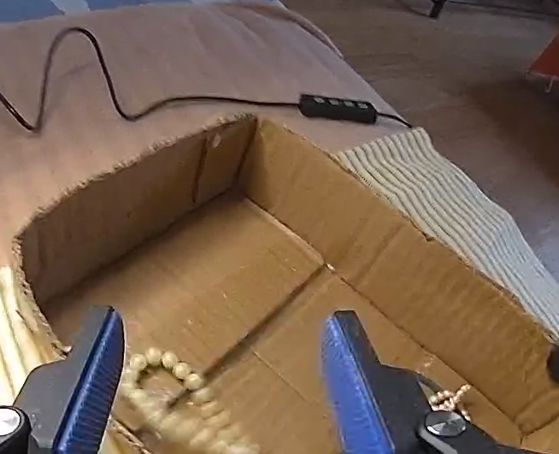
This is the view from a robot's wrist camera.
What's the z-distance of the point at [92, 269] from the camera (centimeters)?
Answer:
26 cm.
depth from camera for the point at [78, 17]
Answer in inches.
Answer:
17 in.
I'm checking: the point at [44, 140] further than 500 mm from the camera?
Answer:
No.
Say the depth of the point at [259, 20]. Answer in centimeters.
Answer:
52 cm.
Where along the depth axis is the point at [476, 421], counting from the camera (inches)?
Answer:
11 in.
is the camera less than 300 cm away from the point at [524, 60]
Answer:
Yes.
